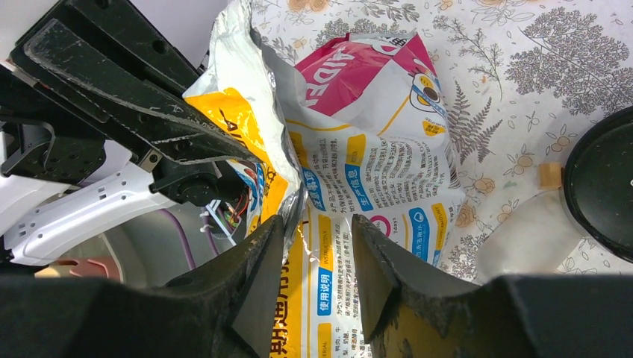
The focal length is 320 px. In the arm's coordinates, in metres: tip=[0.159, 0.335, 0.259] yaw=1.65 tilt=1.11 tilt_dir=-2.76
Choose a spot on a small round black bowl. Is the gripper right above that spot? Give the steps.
Small round black bowl: at (599, 168)
Where the gripper would land: (439, 226)
Error right in the picture ~ 0.140 m
Error up in the picture ~ 0.047 m
Picture right, in the arm's axes = (cos(yaw), sin(yaw)) = (cos(1.65), sin(1.65)) = (-0.079, 0.997)
Picture up, in the arm's axes = (-sin(yaw), cos(yaw)) = (-0.997, -0.079)
Move = error right * picture right + error up * picture up = 0.140 * (-0.079, 0.997) + 0.047 * (-0.997, -0.079) = (-0.058, 0.136) m
Goal = tip + move = (0.159, 0.335) + (-0.058, 0.136) = (0.101, 0.471) m
Length of the move = sqrt((-0.058)**2 + 0.136**2) = 0.148 m
Lined up (within 0.02 m)? 0.148 >= 0.02, so no
